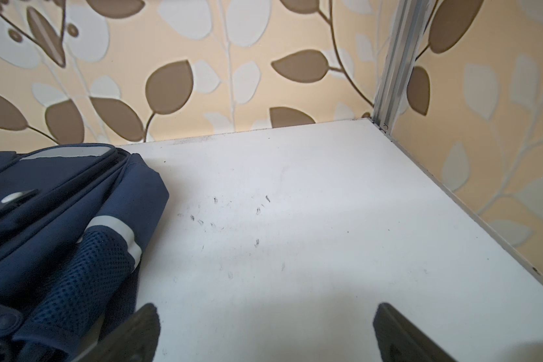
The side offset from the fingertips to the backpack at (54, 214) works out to 18.0 centimeters left.
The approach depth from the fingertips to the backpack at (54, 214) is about 9.6 centimeters.
